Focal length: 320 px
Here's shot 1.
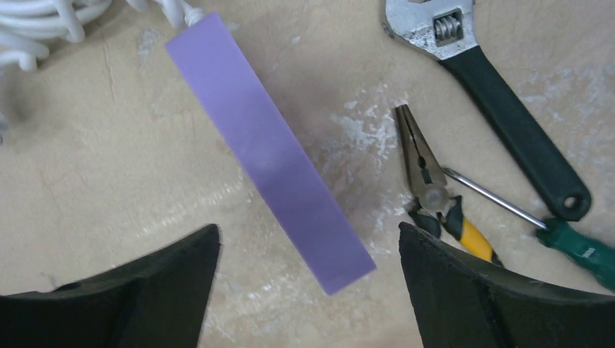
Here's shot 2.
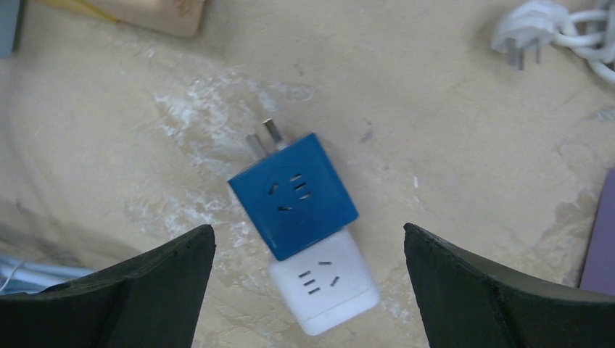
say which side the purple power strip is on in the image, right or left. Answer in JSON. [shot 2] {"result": "right"}
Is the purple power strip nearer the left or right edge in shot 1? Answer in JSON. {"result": "left"}
